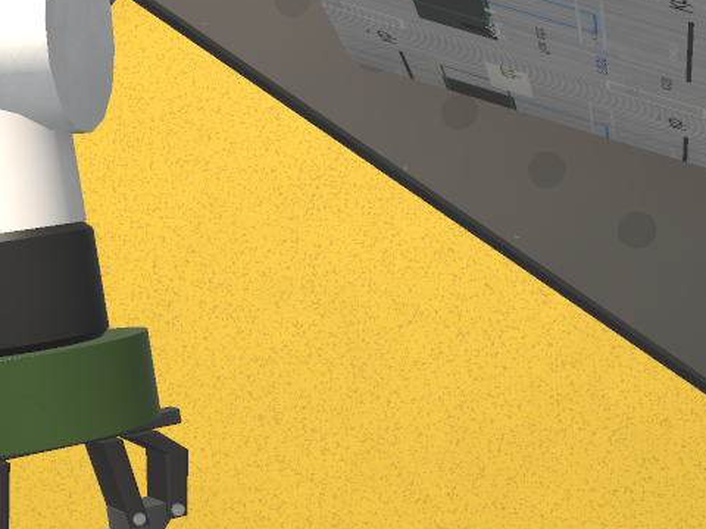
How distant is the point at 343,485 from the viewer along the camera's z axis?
144.6 centimetres

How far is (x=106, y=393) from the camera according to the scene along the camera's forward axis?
0.568m

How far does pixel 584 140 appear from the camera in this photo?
69.5 cm

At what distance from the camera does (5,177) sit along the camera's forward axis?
1.865 ft

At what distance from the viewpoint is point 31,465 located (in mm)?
1504

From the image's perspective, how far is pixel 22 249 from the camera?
568 mm

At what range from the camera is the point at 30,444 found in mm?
557

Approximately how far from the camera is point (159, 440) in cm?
60.3

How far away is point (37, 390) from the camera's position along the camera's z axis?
557 mm
